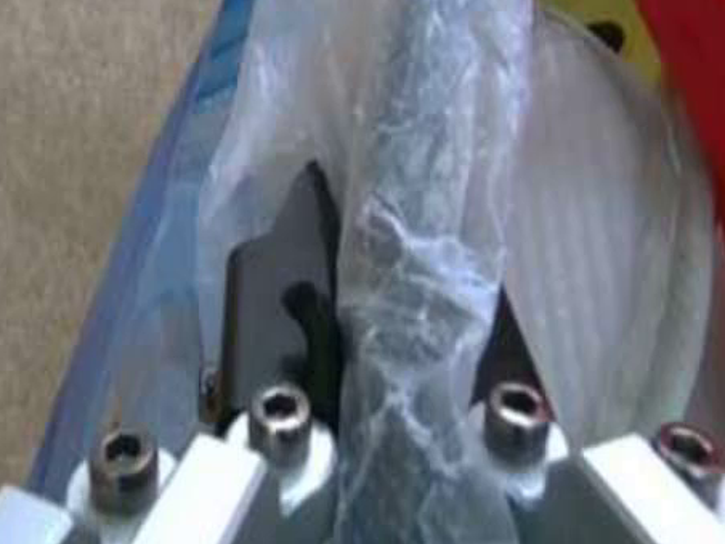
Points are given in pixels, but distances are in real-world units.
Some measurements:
How far do you reckon point (x=252, y=93) is from point (x=493, y=389)? Reply in plain English.
Answer: A straight line from point (x=252, y=93) to point (x=493, y=389) would be 0.055 m long.
Where along the depth axis is point (x=252, y=93), counting from the camera? Reply in plain English.
Answer: As far as I can tell, point (x=252, y=93) is 0.126 m from the camera.
Give me the depth of point (x=672, y=357). Reply in plain English.
Answer: From the viewpoint of this photo, point (x=672, y=357) is 0.141 m away.
How far is point (x=249, y=461) from me, looking through this camera? Reply in plain English.
Answer: The camera's distance to point (x=249, y=461) comes out to 0.085 m.
